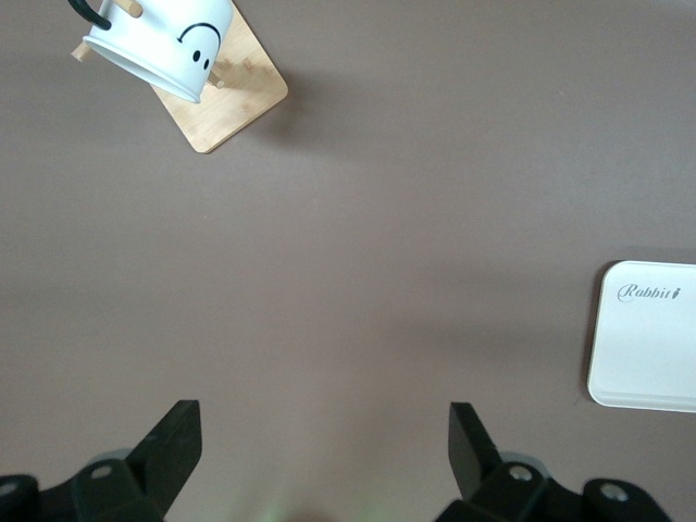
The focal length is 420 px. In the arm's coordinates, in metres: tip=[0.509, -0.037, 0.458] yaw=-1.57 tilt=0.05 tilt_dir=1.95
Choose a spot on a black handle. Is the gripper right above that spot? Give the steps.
Black handle: at (98, 21)
Where the gripper would land: (359, 274)
Error right in the image ≈ -0.177 m
Error up in the image ≈ 0.228 m
Image right, in the arm's axes = (cos(yaw), sin(yaw)) = (cos(-1.57), sin(-1.57)) = (0.001, -1.000)
Image up, in the arm's axes = (-sin(yaw), cos(yaw)) = (1.000, 0.001)
Move = error right × image right + error up × image up = -0.177 × (0.001, -1.000) + 0.228 × (1.000, 0.001) = (0.228, 0.177) m
Goal = tip + move = (0.509, -0.037) + (0.228, 0.177) = (0.737, 0.140) m
Distance to move = √(0.228² + 0.177²) = 0.289 m
Lined up (within 0.02 m)? 0.289 ≥ 0.02, so no
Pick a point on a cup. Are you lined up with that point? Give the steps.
Cup: at (168, 46)
Where the gripper would land: (359, 274)
Error right in the image ≈ -0.133 m
Error up in the image ≈ 0.215 m
Image right, in the arm's axes = (cos(yaw), sin(yaw)) = (cos(-1.57), sin(-1.57)) = (0.001, -1.000)
Image up, in the arm's axes = (-sin(yaw), cos(yaw)) = (1.000, 0.001)
Move = error right × image right + error up × image up = -0.133 × (0.001, -1.000) + 0.215 × (1.000, 0.001) = (0.215, 0.133) m
Goal = tip + move = (0.509, -0.037) + (0.215, 0.133) = (0.724, 0.096) m
Distance to move = √(0.215² + 0.133²) = 0.253 m
Lined up (within 0.02 m)? 0.253 ≥ 0.02, so no
